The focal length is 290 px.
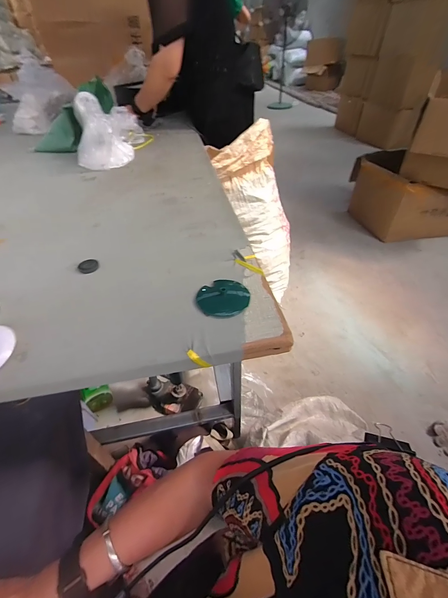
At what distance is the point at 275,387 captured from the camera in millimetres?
1036

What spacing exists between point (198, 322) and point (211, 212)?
29.6 cm

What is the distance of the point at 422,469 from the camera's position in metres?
0.179

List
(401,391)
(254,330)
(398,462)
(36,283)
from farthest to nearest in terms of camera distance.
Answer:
1. (401,391)
2. (36,283)
3. (254,330)
4. (398,462)

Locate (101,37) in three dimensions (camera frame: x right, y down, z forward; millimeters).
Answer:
(-542, -1157, 1259)

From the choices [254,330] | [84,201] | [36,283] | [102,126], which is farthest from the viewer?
[102,126]

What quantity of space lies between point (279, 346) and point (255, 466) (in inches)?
5.41

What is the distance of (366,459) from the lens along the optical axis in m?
0.196

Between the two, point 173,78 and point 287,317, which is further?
point 287,317

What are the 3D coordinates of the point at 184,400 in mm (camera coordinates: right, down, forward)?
(-132, 341, 961)

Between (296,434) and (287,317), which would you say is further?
(287,317)

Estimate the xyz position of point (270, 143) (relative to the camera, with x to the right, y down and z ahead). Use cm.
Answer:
(16.2, -54.9, 100.7)

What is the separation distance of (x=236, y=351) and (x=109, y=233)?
1.218ft

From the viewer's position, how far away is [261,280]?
44.0 cm

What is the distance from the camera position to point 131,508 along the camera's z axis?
0.349 meters

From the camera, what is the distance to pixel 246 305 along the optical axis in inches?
15.87

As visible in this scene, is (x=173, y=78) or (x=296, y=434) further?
(x=173, y=78)

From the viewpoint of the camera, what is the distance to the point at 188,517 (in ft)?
1.135

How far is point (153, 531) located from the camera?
340 mm

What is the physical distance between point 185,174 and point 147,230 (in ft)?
0.911

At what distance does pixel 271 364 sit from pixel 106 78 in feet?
4.721

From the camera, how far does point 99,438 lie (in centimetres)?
74.2

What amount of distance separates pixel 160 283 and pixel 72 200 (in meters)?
0.405
